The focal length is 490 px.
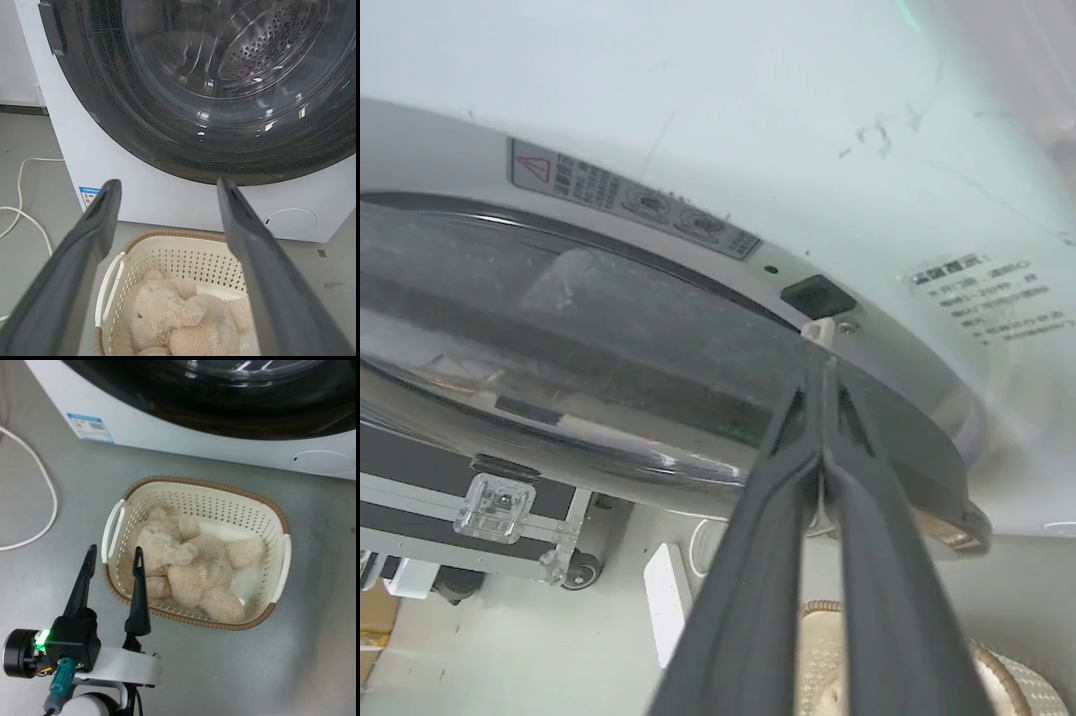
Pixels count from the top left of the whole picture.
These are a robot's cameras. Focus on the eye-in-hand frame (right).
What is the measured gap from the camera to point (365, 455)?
0.909 meters

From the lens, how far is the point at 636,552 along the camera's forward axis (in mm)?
1254

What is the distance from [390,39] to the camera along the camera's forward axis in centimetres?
9.9

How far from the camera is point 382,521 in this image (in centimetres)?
91.9

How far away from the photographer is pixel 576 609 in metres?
1.370

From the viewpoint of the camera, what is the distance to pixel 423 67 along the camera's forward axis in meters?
0.103

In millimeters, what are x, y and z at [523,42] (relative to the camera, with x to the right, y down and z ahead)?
(-34, -56, 91)

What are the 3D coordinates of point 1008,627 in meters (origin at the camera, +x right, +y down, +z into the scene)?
(0.316, 0.299, 0.488)

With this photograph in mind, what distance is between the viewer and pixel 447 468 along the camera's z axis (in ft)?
3.181

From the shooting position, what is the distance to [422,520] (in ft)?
3.105

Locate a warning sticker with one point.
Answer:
(630, 197)
